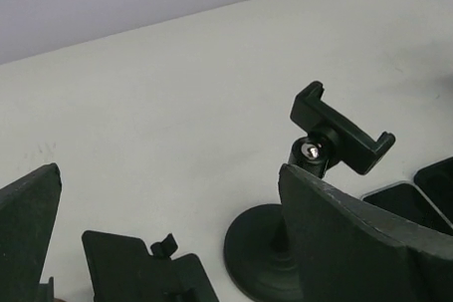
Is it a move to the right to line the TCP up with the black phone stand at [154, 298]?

No.

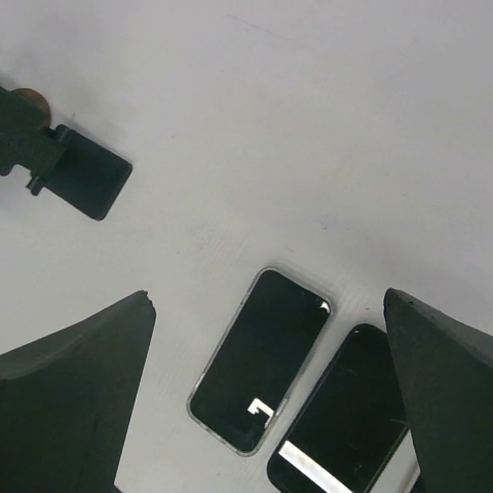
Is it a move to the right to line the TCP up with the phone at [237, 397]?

No.

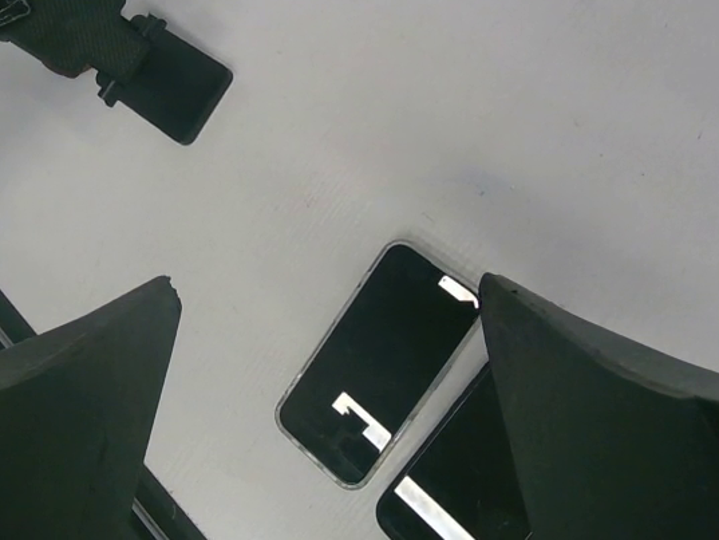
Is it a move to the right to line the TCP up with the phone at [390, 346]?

Yes.

